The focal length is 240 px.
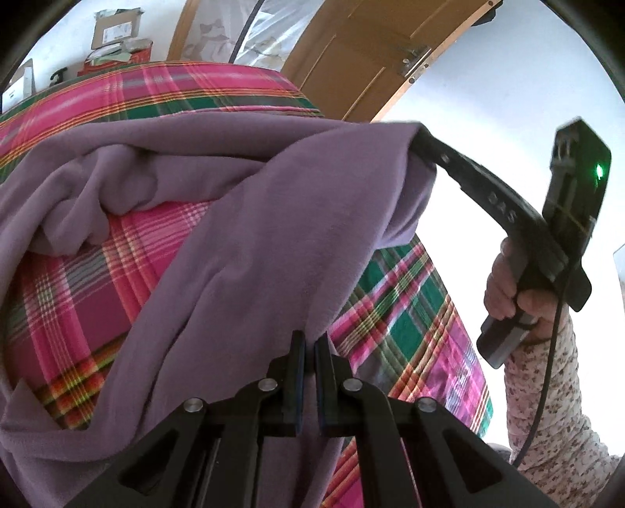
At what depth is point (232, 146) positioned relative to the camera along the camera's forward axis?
0.524ft

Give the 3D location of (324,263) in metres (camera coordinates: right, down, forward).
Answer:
(0.008, -0.006, 0.135)

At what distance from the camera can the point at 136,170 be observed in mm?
130

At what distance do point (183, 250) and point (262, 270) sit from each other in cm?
5.5

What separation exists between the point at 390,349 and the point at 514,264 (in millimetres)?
130

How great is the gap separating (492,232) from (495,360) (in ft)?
3.399

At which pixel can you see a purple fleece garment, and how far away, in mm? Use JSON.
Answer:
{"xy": [250, 235], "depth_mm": 150}

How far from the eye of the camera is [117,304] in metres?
0.111

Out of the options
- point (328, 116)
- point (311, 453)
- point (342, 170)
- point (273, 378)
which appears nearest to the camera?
point (273, 378)

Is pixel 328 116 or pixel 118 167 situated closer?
pixel 118 167

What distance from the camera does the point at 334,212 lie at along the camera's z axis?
141mm

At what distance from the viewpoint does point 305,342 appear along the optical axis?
0.112 meters

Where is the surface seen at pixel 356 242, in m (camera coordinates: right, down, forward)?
(0.026, -0.018, 0.133)

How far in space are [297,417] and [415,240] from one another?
0.288 metres

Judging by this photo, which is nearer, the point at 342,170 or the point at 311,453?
the point at 311,453

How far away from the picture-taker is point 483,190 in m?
0.105

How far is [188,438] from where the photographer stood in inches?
1.97

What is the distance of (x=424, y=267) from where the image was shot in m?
0.278
